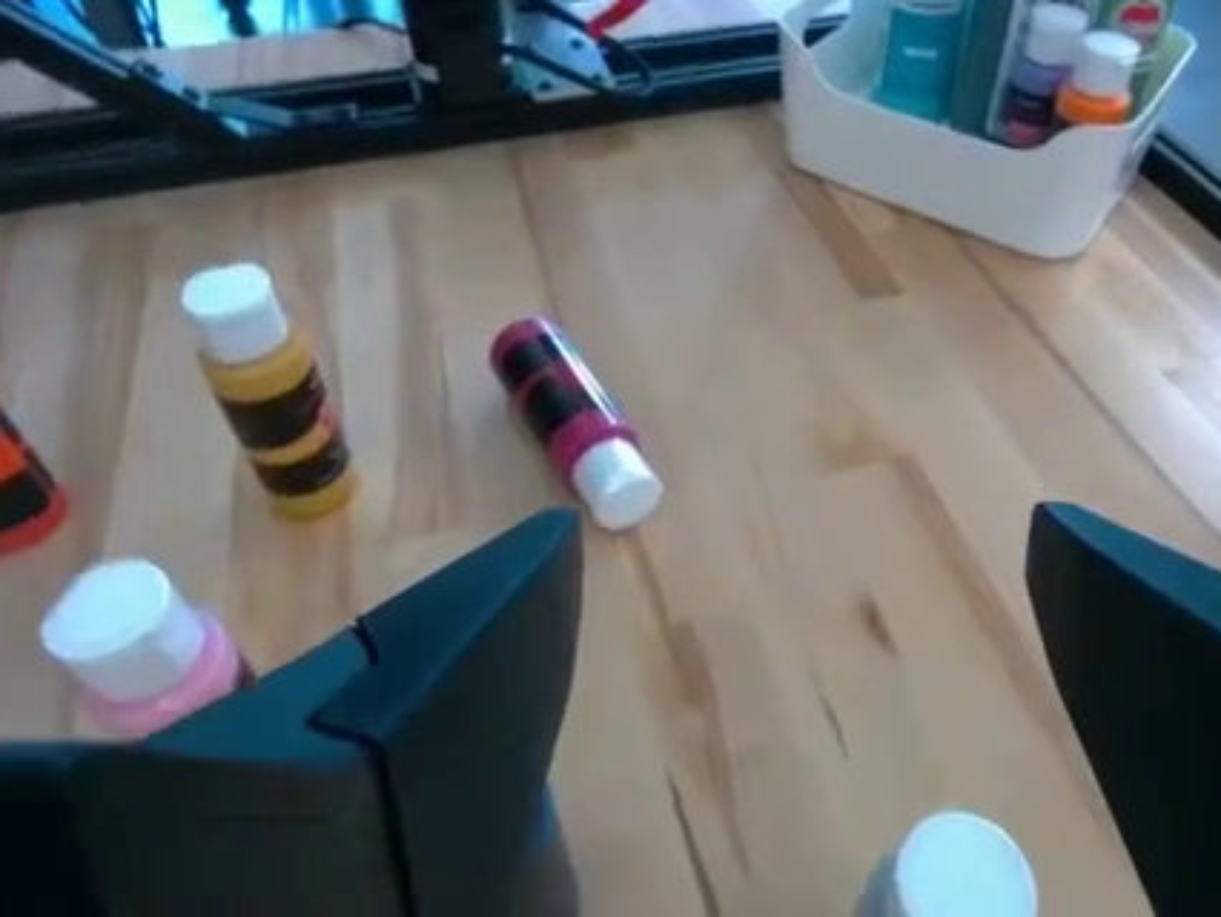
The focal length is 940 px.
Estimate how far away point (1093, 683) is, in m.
0.09
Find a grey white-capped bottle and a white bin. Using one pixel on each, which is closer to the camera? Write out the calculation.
Grey white-capped bottle: pixel (953, 872), depth ≈ 17.5 cm
White bin: pixel (1027, 199), depth ≈ 45.9 cm
Compare the depths: 17.5 < 45.9
Closer to the camera: grey white-capped bottle
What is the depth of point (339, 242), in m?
0.48
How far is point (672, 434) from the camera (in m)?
0.39
